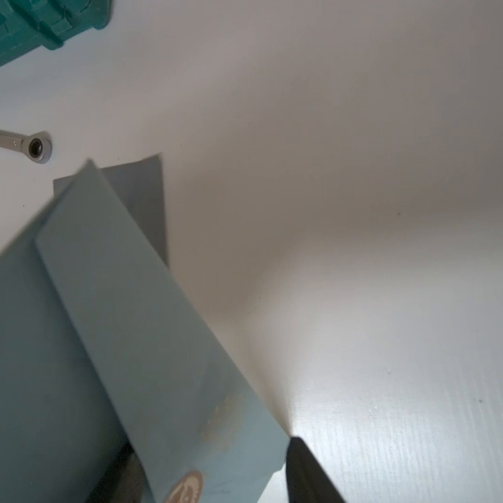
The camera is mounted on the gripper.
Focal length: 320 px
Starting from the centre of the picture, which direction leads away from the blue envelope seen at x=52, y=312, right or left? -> right
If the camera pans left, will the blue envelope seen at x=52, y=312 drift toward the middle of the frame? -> yes
